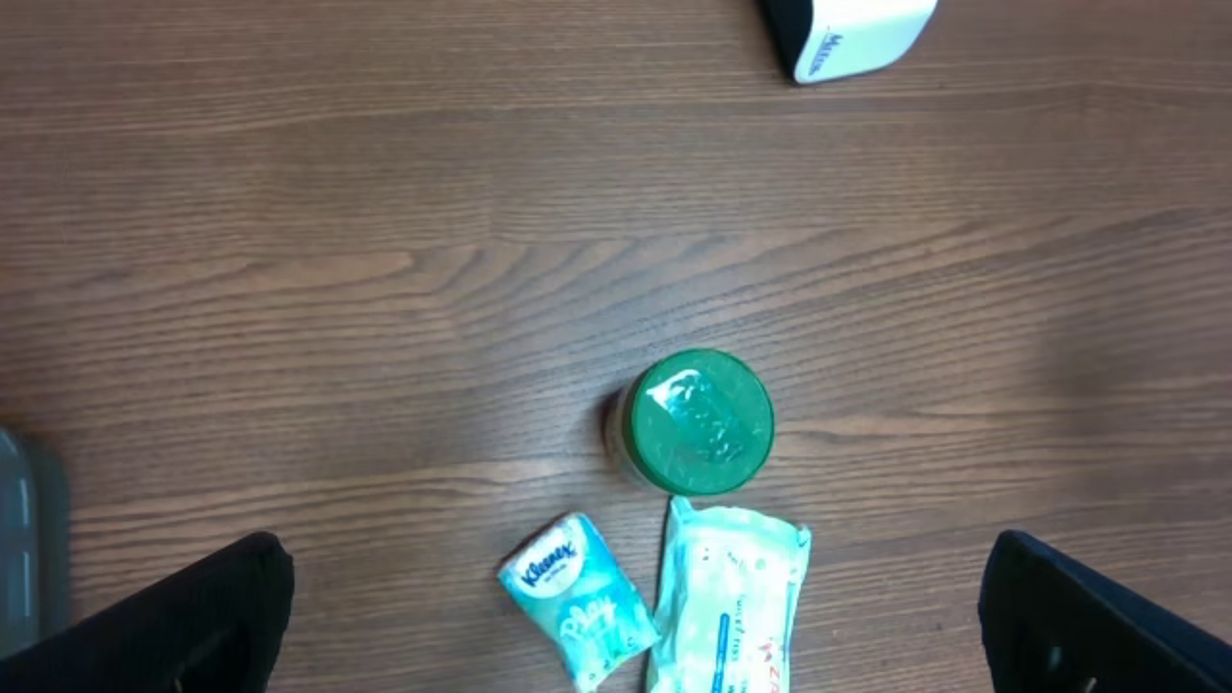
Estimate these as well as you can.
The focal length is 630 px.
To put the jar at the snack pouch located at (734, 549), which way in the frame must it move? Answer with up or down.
down
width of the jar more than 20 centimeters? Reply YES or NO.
NO
